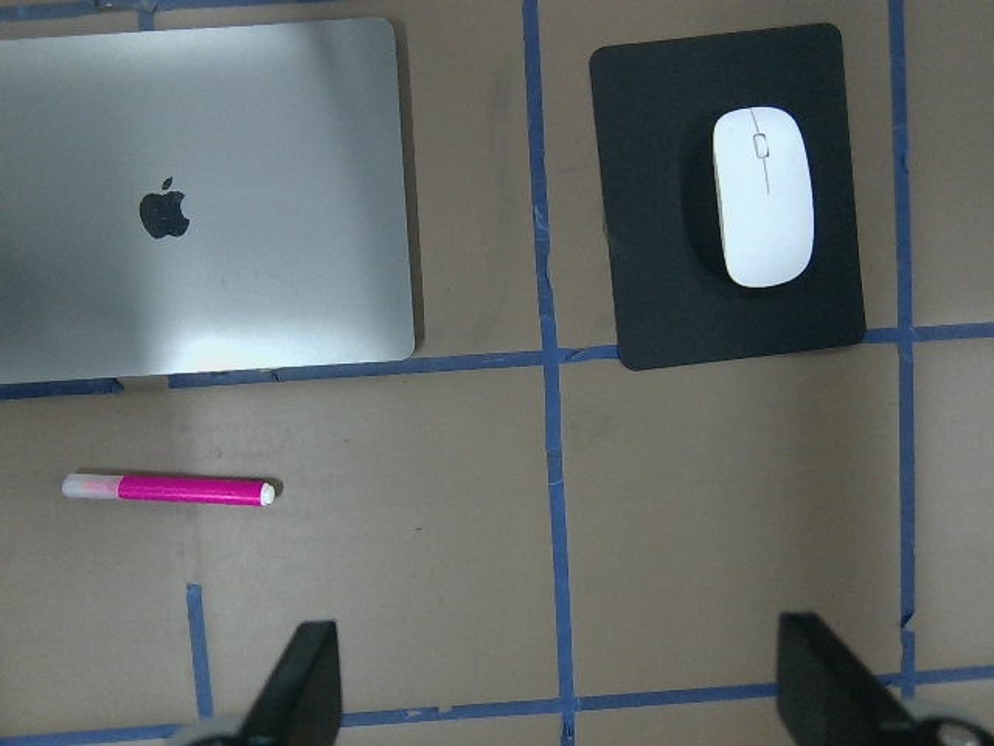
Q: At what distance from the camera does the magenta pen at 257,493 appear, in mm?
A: 461 mm
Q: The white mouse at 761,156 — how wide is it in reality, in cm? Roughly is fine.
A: 6 cm
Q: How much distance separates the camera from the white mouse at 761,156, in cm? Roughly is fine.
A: 44 cm
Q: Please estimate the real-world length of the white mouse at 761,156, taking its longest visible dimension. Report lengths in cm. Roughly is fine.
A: 11 cm
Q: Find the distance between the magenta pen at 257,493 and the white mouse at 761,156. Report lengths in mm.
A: 378 mm
